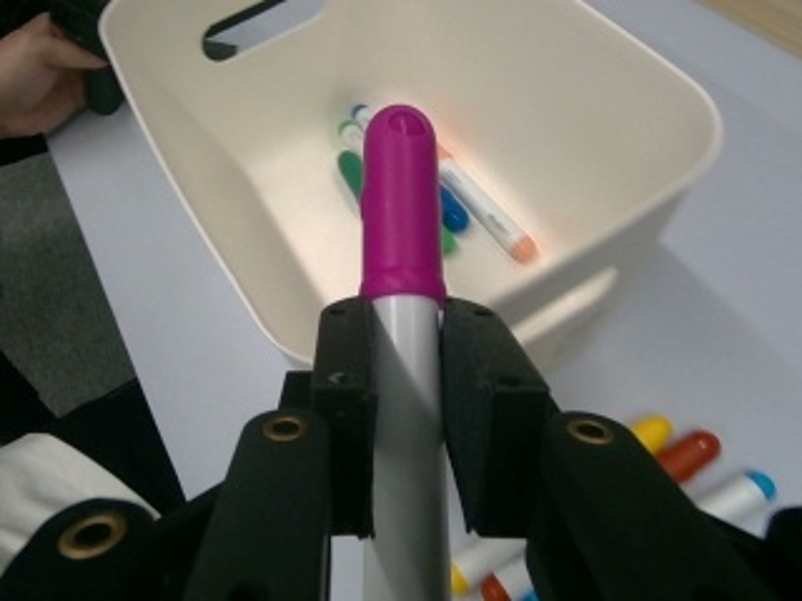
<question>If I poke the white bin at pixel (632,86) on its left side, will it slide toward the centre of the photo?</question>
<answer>no</answer>
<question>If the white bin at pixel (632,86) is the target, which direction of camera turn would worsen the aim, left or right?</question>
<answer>left</answer>
